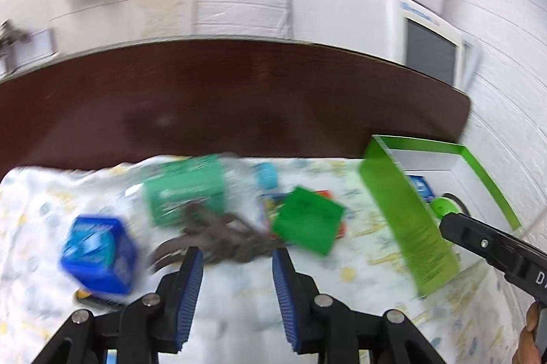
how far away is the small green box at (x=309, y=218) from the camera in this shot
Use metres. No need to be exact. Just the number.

0.22

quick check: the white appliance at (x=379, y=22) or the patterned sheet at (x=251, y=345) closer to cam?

patterned sheet

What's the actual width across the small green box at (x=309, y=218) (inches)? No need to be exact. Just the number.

2

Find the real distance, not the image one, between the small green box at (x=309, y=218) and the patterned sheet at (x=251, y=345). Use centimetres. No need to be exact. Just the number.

12

